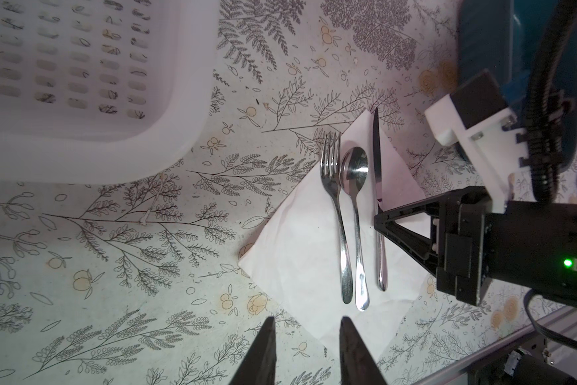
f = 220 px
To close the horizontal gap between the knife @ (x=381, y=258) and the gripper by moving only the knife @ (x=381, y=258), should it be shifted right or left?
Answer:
left
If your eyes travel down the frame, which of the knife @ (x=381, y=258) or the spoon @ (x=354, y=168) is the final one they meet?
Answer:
the knife
